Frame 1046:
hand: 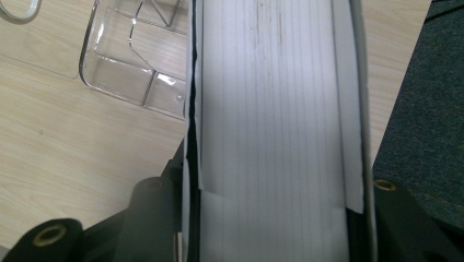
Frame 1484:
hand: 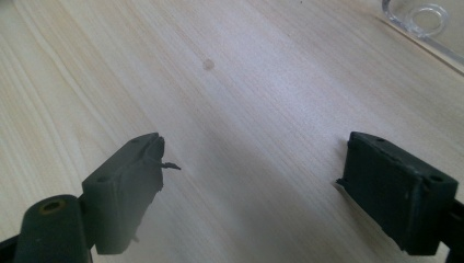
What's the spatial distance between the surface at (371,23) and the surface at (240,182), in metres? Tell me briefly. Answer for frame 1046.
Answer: My estimate is 0.301 m.
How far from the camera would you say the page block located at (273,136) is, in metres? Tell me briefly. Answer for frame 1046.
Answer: Roughly 0.066 m.
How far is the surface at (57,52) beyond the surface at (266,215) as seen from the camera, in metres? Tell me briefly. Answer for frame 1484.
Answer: Approximately 0.045 m.
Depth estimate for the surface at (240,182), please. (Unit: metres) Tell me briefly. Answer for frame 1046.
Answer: 0.066 m from the camera.
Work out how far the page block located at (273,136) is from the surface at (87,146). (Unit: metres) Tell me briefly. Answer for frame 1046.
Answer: About 0.298 m apart.
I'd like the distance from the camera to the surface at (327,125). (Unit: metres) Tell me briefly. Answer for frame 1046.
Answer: It's about 0.066 m away.
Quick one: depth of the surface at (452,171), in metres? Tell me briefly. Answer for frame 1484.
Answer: It's 0.094 m away.
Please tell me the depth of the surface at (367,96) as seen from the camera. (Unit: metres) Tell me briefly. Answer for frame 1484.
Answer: That's 0.106 m.
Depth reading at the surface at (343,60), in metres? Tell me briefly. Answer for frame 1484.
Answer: Depth: 0.111 m.
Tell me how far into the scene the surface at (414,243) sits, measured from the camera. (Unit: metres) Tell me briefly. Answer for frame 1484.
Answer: It's 0.063 m away.
